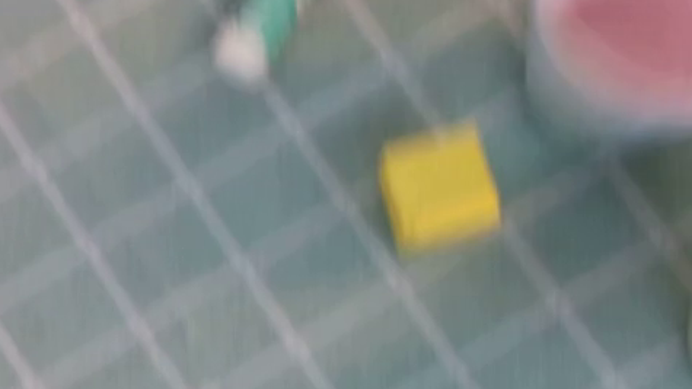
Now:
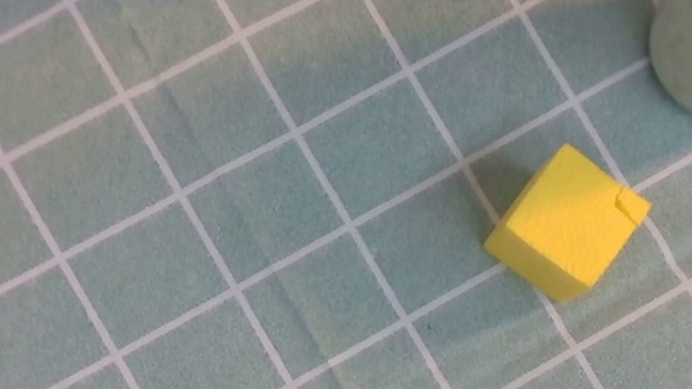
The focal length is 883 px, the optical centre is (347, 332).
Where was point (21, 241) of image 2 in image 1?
out of view
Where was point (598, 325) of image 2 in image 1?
out of view
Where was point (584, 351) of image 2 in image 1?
out of view
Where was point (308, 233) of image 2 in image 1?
out of view
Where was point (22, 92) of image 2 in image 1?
out of view
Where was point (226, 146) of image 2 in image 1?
out of view
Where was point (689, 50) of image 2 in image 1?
out of view
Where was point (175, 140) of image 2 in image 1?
out of view
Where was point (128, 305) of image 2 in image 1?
out of view
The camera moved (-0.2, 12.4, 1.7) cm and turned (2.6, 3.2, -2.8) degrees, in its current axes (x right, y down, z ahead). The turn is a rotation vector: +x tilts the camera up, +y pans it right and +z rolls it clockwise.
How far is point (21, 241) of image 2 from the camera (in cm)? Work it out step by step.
Same point in image 1: out of view, so can't triangulate
Estimated depth ≈ 32.4 cm
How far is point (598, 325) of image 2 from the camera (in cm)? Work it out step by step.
Same point in image 1: out of view, so can't triangulate
Estimated depth ≈ 32.9 cm
